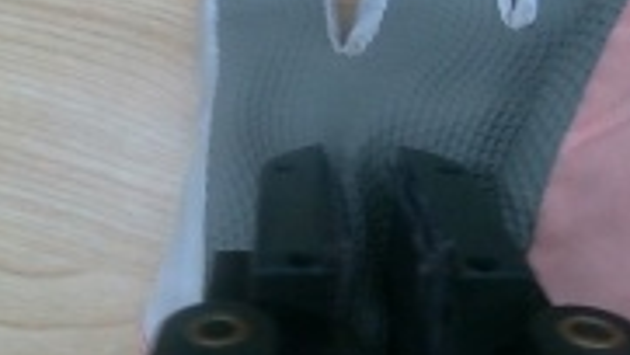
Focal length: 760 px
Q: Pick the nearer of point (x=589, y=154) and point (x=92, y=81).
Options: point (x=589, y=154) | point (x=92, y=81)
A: point (x=589, y=154)
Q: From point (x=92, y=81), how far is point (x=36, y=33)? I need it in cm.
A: 2.1 centimeters
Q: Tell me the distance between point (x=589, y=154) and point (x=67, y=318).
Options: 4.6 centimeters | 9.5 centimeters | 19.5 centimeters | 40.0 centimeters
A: 9.5 centimeters
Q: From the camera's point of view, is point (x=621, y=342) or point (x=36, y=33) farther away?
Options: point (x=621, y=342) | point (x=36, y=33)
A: point (x=36, y=33)
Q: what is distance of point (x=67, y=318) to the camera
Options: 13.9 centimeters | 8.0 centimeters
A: 13.9 centimeters
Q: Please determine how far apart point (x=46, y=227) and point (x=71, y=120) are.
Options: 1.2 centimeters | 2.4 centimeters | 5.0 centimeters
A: 2.4 centimeters
